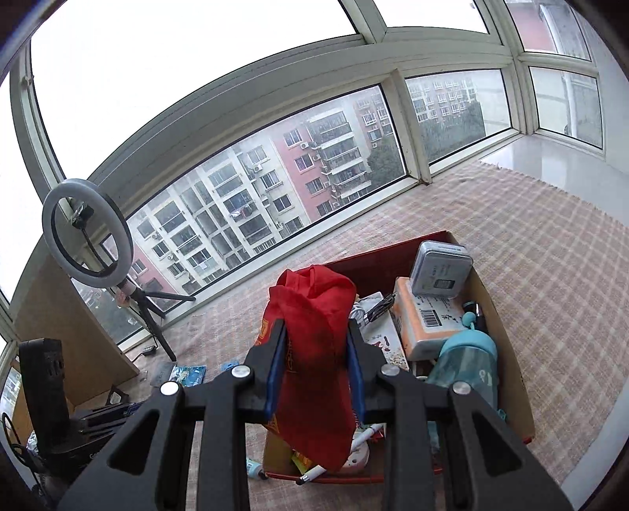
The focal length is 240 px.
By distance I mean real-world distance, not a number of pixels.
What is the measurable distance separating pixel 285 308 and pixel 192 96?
52.3cm

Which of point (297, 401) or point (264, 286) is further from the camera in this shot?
point (264, 286)

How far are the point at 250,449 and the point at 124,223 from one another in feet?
1.380

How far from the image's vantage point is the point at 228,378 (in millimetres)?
72

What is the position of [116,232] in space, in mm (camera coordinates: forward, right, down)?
(313, -344, -51)

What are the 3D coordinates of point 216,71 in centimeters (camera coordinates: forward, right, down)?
(38.5, -22.5, -43.1)

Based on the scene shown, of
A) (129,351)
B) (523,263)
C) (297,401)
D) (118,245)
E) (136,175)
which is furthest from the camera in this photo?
(129,351)

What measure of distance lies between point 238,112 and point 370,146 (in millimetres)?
354

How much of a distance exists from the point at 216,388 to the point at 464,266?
11.10 inches

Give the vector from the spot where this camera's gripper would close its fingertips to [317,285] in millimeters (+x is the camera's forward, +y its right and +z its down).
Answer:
(-6, 0, -24)

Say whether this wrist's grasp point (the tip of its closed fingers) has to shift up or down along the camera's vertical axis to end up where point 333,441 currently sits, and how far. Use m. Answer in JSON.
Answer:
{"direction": "down", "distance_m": 0.072}

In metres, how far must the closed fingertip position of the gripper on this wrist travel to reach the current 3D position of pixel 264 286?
0.444

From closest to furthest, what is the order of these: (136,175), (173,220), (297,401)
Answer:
(297,401) < (136,175) < (173,220)

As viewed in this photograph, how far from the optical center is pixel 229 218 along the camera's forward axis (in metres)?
0.567

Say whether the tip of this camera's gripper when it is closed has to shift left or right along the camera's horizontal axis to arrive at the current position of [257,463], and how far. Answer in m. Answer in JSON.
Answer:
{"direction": "left", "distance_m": 0.078}

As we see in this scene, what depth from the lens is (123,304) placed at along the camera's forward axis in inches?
16.45

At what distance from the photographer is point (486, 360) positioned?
15.8 cm

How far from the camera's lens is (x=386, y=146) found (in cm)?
59.4

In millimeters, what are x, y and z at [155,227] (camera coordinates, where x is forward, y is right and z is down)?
(507, -402, -86)

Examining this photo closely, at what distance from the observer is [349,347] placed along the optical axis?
99 mm

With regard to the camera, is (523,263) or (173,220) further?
(173,220)

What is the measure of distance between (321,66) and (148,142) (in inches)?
15.09

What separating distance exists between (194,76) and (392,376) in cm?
62.3

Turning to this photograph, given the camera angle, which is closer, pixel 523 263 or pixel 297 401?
pixel 297 401

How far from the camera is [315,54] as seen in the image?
0.404m

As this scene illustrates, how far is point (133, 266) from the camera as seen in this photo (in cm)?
52.5

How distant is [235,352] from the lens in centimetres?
42.6
